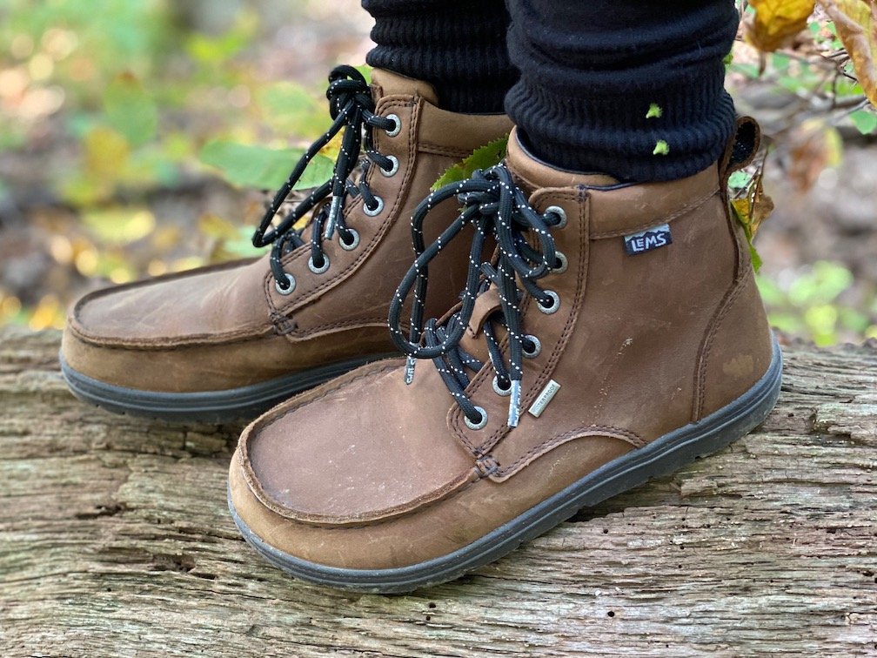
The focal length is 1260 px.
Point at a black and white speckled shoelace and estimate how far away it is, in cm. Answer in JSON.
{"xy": [500, 271], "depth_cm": 50.4}
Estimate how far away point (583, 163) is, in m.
0.48
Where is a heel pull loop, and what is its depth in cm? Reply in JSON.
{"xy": [739, 148], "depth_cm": 50.8}
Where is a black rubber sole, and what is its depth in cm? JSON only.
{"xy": [552, 507], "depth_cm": 52.5}
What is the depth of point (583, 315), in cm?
50.3
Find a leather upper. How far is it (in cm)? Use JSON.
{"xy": [598, 361], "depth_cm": 51.0}
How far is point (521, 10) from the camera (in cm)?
47.1
